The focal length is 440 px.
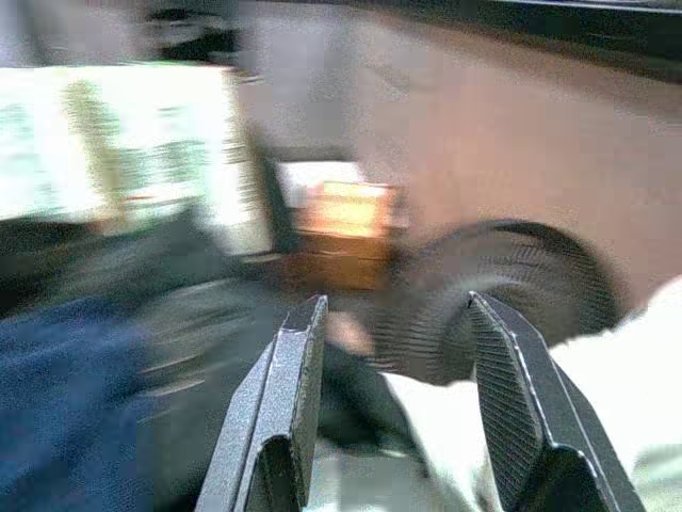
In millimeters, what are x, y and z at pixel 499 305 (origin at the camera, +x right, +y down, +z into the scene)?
(35, 12, 100)

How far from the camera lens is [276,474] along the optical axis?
0.071 m

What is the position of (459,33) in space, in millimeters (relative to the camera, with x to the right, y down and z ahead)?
(229, -450, 890)

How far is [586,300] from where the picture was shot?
1.775 ft

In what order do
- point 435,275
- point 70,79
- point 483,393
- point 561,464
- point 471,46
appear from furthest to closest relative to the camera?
1. point 471,46
2. point 435,275
3. point 70,79
4. point 483,393
5. point 561,464

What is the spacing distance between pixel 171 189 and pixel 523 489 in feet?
1.088

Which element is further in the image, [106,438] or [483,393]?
[106,438]

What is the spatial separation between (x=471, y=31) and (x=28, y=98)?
2.604ft

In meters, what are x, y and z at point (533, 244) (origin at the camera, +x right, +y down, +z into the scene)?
(0.223, -0.012, 0.525)

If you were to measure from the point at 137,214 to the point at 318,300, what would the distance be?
282 millimetres

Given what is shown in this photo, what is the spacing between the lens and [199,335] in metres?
0.217

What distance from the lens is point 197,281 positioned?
0.786 feet

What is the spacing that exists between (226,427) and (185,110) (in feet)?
1.060

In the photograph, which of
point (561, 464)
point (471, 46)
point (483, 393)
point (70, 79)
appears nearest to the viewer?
point (561, 464)

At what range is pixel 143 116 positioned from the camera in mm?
329

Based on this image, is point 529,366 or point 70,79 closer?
point 529,366

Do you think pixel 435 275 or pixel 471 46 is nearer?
pixel 435 275

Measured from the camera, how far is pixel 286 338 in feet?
0.284

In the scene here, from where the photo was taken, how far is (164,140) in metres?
0.337

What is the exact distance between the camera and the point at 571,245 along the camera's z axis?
0.527 metres

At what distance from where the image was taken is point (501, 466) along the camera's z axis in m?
0.083

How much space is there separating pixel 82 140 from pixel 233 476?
327 mm

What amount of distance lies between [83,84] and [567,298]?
54.6cm
